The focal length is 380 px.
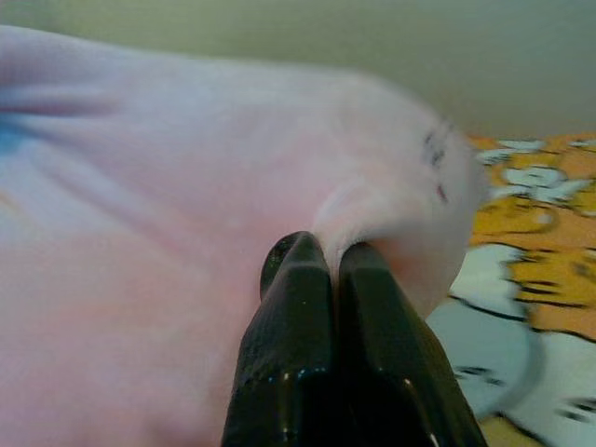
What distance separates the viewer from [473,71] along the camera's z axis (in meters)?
0.93

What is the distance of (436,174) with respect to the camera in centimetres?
14.3

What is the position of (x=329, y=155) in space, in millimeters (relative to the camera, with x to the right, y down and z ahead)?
(11, -24, 139)

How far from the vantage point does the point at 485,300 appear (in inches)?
15.02

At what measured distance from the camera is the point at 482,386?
0.957ft

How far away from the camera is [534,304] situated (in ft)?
1.19

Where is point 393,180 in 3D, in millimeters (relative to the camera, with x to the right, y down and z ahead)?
(31, -13, 125)

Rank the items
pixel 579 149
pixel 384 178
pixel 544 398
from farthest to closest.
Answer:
pixel 579 149 > pixel 544 398 > pixel 384 178

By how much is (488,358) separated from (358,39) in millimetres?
878

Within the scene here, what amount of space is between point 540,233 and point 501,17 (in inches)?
24.65

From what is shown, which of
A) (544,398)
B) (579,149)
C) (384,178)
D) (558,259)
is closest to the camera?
(384,178)

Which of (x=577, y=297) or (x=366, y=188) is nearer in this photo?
(x=366, y=188)

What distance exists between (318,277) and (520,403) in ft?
0.93

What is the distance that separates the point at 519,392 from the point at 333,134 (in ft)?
0.85

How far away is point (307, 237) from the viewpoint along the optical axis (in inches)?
3.48

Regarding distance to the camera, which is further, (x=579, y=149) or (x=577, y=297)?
(x=579, y=149)

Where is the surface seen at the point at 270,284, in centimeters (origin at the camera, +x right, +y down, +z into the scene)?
(-0.6, 1.3, 7.6)

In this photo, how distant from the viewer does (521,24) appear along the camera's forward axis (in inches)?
33.92

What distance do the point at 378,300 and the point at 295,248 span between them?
0.02 meters

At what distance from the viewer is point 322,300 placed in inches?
2.54

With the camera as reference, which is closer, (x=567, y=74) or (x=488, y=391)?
(x=488, y=391)

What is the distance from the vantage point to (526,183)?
0.67m

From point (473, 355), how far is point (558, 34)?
0.87 metres
